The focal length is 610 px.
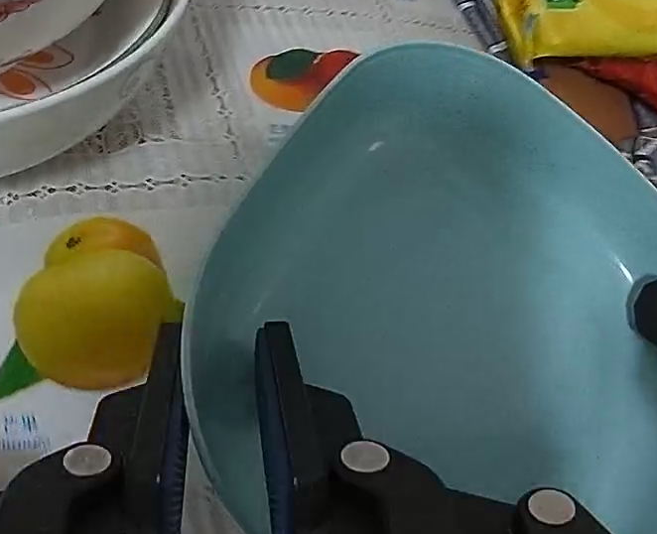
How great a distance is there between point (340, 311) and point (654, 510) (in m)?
0.108

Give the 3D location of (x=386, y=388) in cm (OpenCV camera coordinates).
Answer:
(1.5, 3.0, 14.9)

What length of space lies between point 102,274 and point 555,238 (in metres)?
0.149

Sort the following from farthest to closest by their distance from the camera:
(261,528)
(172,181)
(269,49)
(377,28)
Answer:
(377,28), (269,49), (172,181), (261,528)

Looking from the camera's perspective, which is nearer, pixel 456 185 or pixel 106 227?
pixel 456 185

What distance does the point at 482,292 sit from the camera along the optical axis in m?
0.169

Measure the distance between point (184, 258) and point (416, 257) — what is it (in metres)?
0.095

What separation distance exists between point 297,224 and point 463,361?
0.193 feet

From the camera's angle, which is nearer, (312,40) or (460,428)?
(460,428)

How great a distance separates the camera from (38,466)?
72mm

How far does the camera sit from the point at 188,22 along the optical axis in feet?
0.943

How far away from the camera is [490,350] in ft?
0.542

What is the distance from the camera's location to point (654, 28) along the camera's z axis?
335 millimetres

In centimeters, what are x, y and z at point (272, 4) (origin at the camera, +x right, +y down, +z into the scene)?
(-2.8, -14.6, 31.8)

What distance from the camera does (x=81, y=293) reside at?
0.194 m

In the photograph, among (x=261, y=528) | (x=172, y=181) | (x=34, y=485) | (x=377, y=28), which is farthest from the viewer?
(x=377, y=28)

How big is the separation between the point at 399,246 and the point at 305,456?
0.090m

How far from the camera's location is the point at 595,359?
0.566 feet

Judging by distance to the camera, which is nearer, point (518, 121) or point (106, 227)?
point (518, 121)

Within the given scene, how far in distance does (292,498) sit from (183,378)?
0.034 meters

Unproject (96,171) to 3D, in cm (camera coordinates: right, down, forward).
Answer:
(-9.0, -3.7, 22.4)

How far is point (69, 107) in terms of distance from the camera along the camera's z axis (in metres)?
0.163

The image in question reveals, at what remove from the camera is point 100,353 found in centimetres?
18.9
